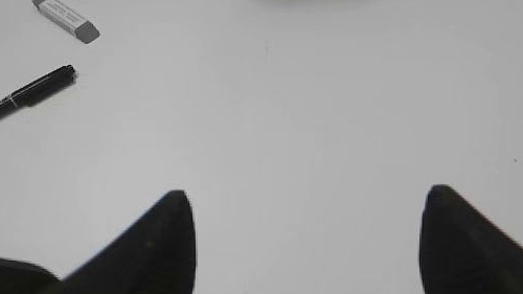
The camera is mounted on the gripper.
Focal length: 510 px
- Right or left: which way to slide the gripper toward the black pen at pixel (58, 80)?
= left
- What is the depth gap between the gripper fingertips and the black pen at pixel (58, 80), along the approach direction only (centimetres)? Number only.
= 27.9
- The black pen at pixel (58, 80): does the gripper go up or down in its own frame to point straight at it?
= down
